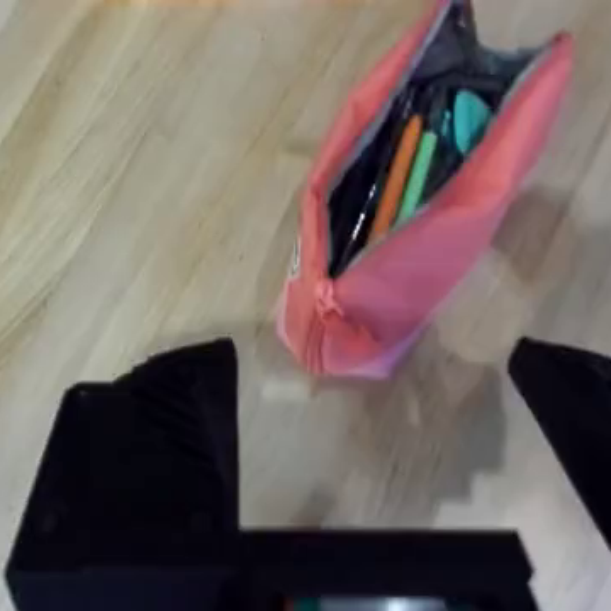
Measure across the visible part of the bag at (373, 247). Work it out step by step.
Real span ~ 22.1 cm
Edge pixels: (306, 366), (487, 50)
Span in pixels = sqrt((487 - 306)**2 + (366 - 50)**2) = 364 px
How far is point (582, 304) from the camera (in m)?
0.383
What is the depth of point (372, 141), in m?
0.368
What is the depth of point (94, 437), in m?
0.146
